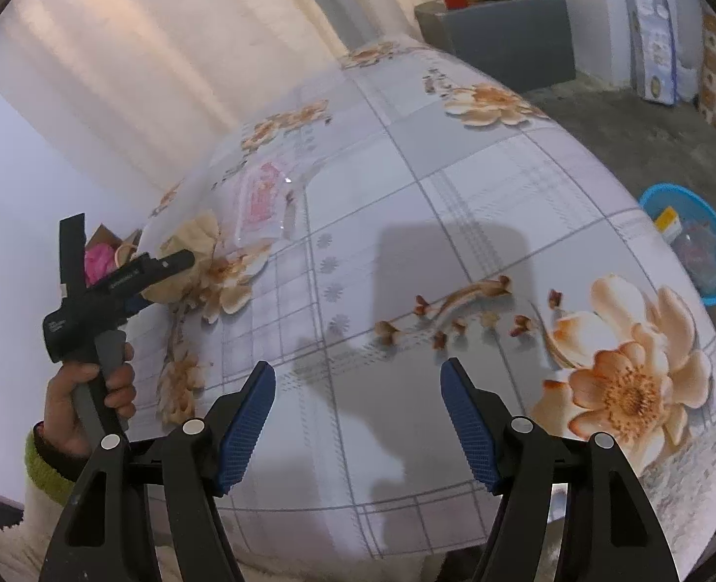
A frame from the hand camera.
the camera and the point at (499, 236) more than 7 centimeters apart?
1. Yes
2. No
1. Yes
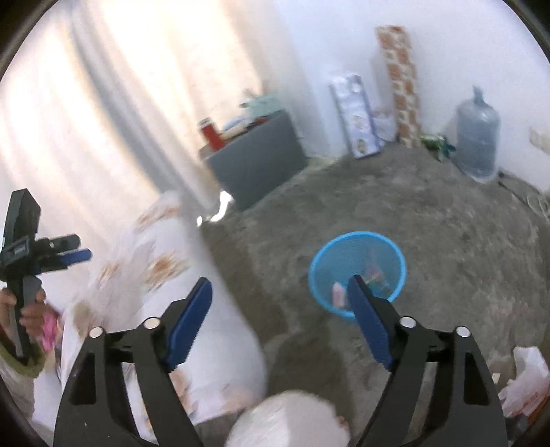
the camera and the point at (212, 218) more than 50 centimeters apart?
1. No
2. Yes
2. Yes
